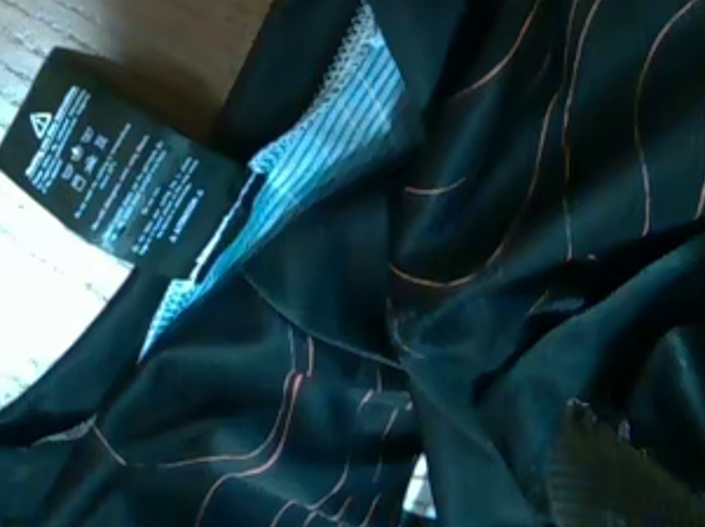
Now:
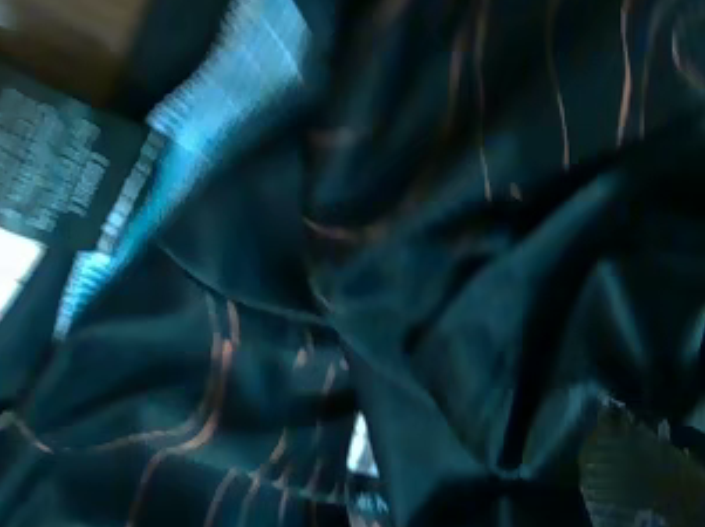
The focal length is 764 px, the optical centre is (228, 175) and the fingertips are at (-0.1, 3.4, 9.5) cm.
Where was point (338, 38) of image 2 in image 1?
[435, 100]
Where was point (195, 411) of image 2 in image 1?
[265, 438]
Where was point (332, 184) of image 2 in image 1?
[419, 235]
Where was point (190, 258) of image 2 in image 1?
[275, 293]
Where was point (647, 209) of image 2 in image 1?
out of view
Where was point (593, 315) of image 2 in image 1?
[662, 381]
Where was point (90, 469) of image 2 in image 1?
[157, 486]
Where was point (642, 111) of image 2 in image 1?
out of view
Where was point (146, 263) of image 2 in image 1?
[232, 293]
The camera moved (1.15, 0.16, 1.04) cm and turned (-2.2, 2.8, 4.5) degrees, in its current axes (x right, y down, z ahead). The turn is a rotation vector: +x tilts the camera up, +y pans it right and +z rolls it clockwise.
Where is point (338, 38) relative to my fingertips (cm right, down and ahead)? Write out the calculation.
Match in image 1: (435, 100)
Lens distortion: small
Corrected for the turn = (435, 100) rotated by (2.2, -2.8, -4.5) degrees = (389, 57)
Parallax in x = 389 - 338 = 51 px
Pixels from centre = 389 - 228 = 161 px
Depth = (focal length * move right - pixels from centre * move ahead) / parallax = (764 * 1.15 - 161 * 1.04) / 51 = (878.6 - 167.44) / 51 = 711.16 / 51 = 13.9 cm
Right of the camera = (x - centre x) * depth / focal length = (338 - 228) * 13.9 / 764 = 2.0 cm
Down from the camera = (y - centre y) * depth / focal length = (38 - 175) * 13.9 / 764 = -2.5 cm
Offset = (right, down, depth) - fingertips = (2.0, -2.5, 13.9) - (-0.1, 3.4, 9.5) = (2.1, -5.9, 4.4) cm
Is that point where the fingertips would close? no
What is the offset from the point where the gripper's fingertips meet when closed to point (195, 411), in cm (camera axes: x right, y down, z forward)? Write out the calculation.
Match in image 1: (265, 438)
Lens distortion: small
Corrected for the turn = (265, 438) rotated by (2.2, -2.8, -4.5) degrees = (247, 403)
Parallax in x = 247 - 195 = 52 px
Pixels from centre = 247 - 228 = 19 px
Depth = (focal length * move right - pixels from centre * move ahead) / parallax = (764 * 1.15 - 19 * 1.04) / 52 = (878.6 - 19.76) / 52 = 858.84 / 52 = 16.5 cm
Right of the camera = (x - centre x) * depth / focal length = (195 - 228) * 16.5 / 764 = -0.7 cm
Down from the camera = (y - centre y) * depth / focal length = (411 - 175) * 16.5 / 764 = 5.1 cm
Offset = (right, down, depth) - fingertips = (-0.7, 5.1, 16.5) - (-0.1, 3.4, 9.5) = (-0.6, 1.7, 7.0) cm
Is that point where the fingertips would close? no
